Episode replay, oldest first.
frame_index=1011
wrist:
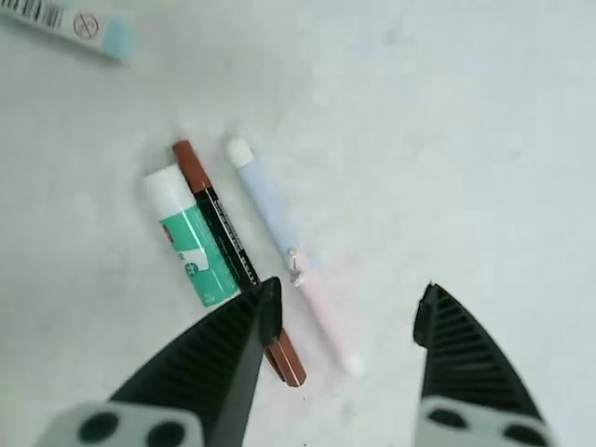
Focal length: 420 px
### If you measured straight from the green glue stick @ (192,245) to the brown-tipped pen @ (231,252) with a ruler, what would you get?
Around 1.9 centimeters

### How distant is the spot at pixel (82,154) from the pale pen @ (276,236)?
Around 9.9 centimeters

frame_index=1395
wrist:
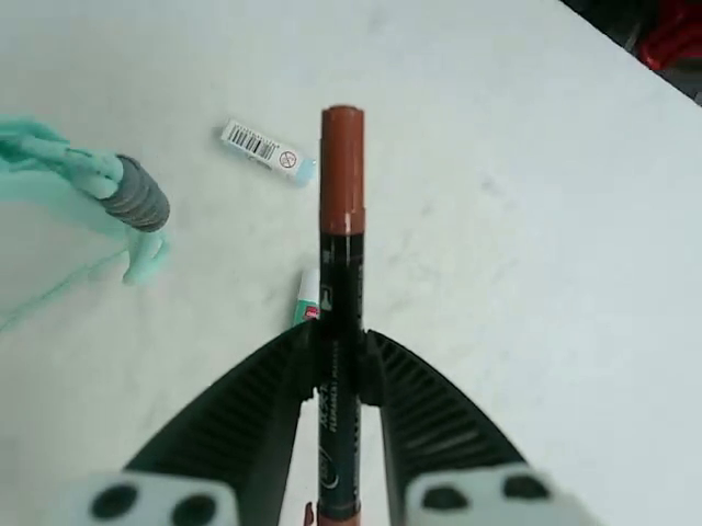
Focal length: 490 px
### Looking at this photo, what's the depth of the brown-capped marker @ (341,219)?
Around 11.9 centimeters

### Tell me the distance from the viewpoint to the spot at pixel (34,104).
Around 28.6 centimeters

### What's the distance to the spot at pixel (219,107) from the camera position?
Around 30.7 centimeters

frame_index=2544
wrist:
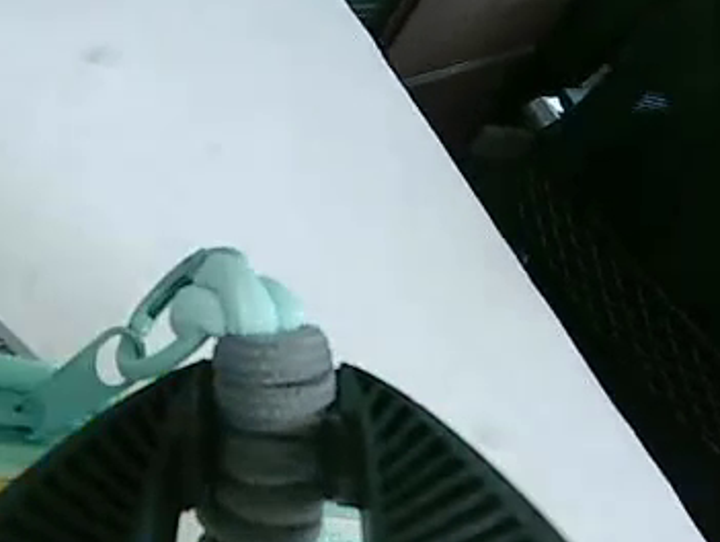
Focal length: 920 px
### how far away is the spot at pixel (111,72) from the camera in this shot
Around 45.3 centimeters

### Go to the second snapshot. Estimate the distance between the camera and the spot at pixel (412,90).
Around 33.1 centimeters

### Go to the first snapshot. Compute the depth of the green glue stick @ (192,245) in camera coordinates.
Around 20.0 centimeters

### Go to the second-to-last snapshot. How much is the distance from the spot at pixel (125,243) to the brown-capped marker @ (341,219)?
Around 21.7 centimeters

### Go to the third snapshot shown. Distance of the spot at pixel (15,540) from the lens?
Around 9.0 centimeters

